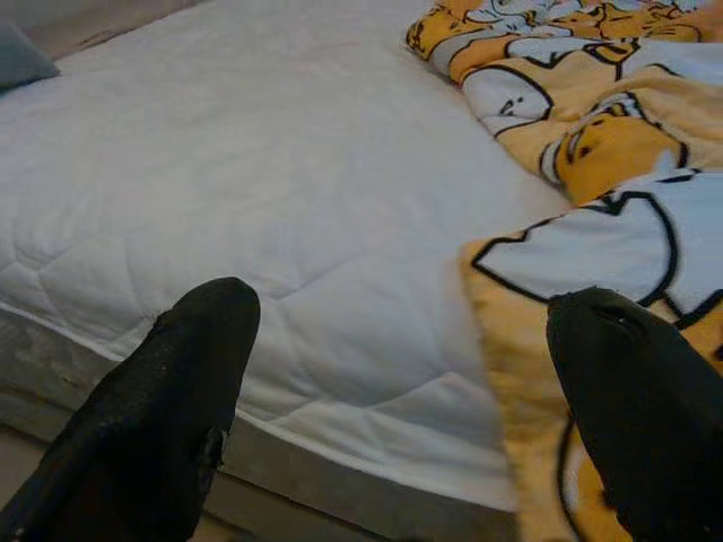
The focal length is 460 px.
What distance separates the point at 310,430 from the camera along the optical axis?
14.35 inches

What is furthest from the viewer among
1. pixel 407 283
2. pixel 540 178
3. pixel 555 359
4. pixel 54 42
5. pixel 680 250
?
pixel 54 42

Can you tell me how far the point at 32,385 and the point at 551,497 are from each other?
0.617 m

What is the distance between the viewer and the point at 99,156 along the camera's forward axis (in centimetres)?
55.9

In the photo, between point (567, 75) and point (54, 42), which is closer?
point (567, 75)

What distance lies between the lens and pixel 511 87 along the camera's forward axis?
49.6 centimetres

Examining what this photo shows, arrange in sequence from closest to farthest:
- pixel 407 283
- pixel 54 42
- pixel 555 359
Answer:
1. pixel 555 359
2. pixel 407 283
3. pixel 54 42

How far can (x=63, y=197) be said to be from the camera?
50.3 centimetres

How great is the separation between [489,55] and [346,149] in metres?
0.202

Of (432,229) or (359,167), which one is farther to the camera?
(359,167)

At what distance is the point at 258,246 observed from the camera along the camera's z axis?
1.326ft

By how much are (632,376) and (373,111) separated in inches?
21.35

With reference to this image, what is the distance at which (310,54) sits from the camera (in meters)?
0.767

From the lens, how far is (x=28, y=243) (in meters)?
0.466

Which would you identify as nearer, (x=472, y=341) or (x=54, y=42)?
(x=472, y=341)

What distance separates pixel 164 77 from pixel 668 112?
732 mm

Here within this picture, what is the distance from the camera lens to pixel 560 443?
0.266 m

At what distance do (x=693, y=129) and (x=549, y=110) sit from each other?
13.6 centimetres

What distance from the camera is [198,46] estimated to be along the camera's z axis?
877 millimetres

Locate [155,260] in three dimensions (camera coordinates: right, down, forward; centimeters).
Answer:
(-19.2, -1.1, 41.8)

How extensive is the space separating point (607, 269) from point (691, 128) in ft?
0.557

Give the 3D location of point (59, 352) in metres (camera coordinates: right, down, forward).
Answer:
(-0.321, 0.084, 0.478)

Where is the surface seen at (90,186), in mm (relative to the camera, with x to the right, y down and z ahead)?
(-308, -96, 511)
